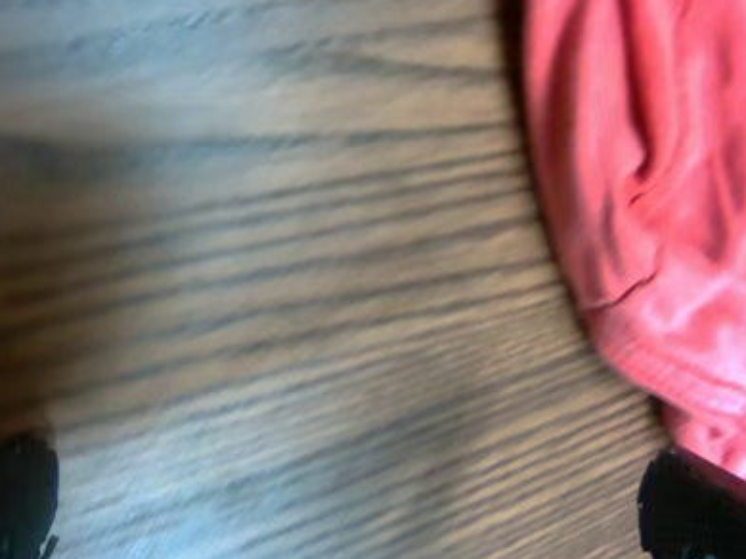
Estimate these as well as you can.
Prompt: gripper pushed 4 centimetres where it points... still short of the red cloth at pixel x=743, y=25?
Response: yes

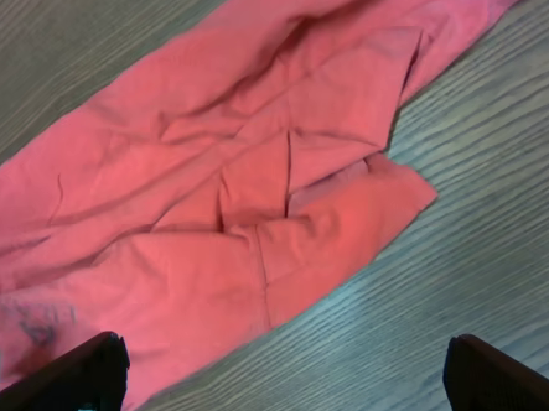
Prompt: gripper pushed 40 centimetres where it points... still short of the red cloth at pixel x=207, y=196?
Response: no

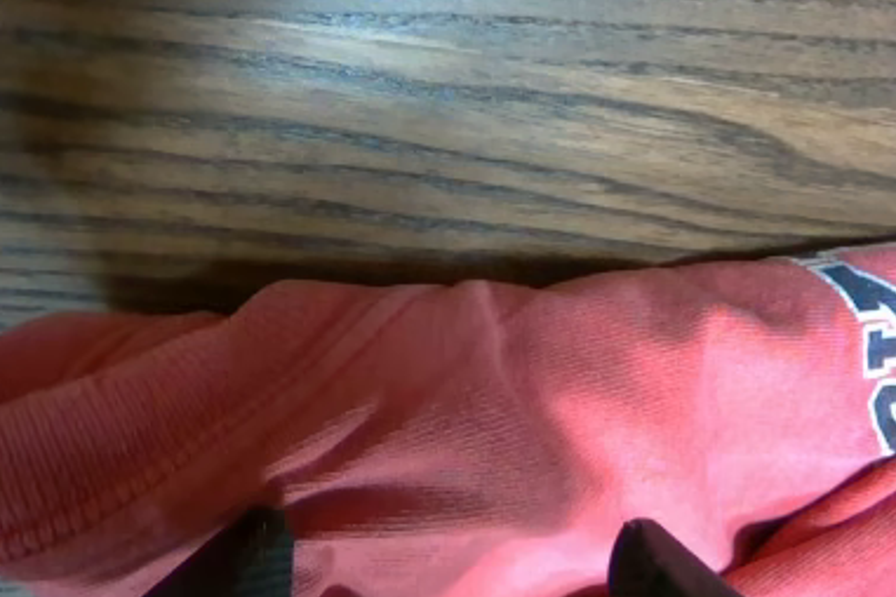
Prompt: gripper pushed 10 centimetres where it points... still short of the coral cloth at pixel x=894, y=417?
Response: no

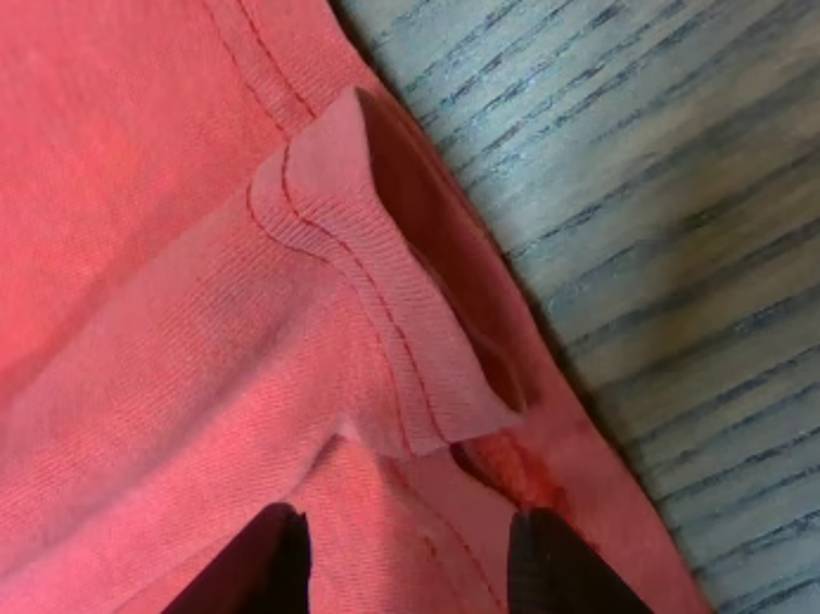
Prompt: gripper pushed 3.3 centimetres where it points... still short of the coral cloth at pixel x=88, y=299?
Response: yes

